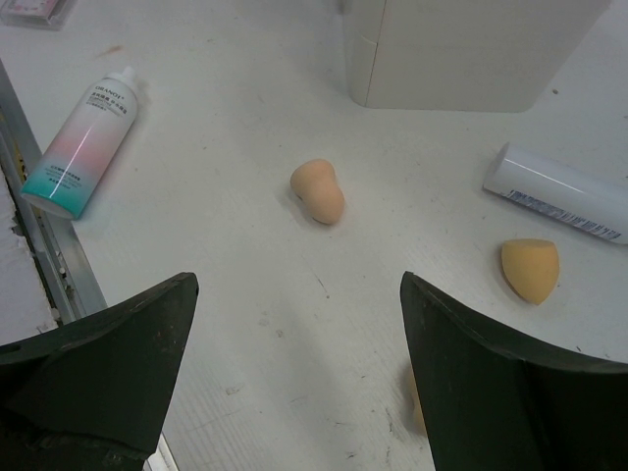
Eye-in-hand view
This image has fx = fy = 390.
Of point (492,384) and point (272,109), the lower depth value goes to point (492,384).
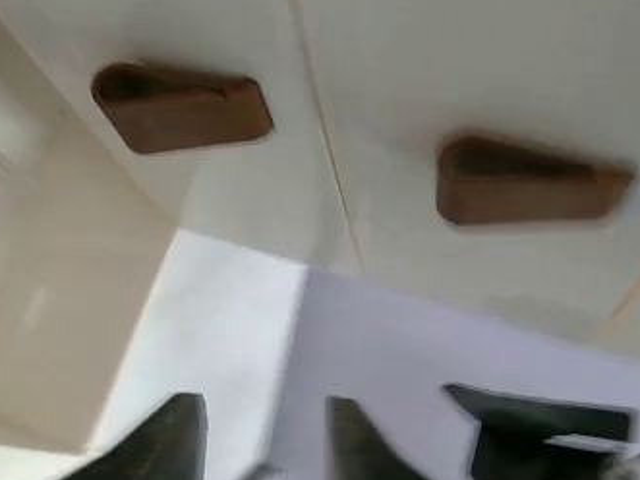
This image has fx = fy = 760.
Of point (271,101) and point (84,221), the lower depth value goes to point (271,101).
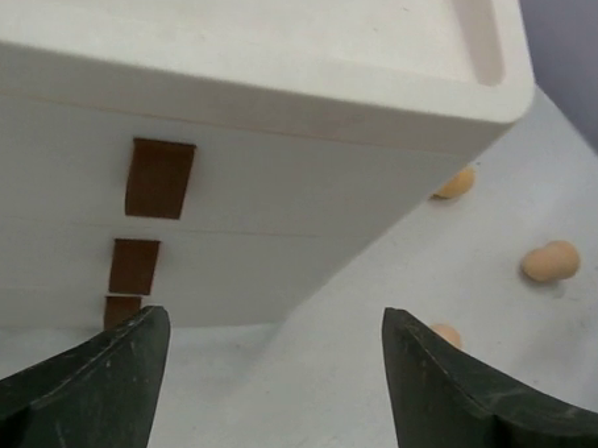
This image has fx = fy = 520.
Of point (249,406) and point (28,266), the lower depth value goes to point (28,266).
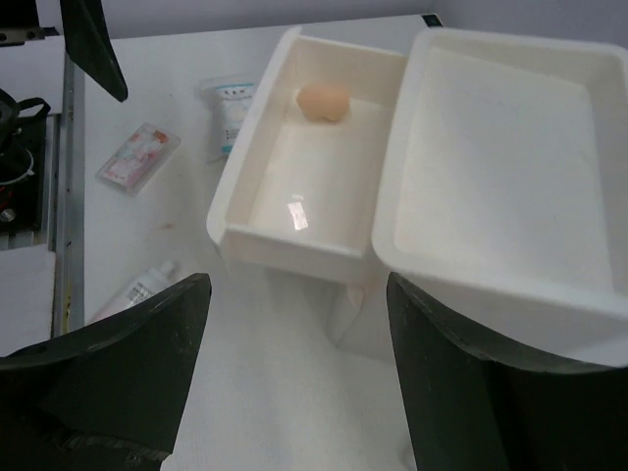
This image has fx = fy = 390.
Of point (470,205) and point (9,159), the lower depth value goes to point (470,205).
